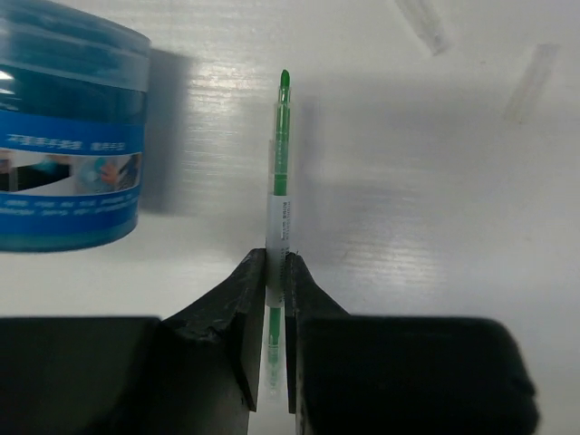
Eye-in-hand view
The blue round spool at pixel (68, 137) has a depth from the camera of 10 cm.
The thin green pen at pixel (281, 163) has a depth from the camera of 15 cm.
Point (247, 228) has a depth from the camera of 17 cm.
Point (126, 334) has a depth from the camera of 4 cm.
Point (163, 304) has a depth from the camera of 18 cm.
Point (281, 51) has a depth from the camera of 15 cm.
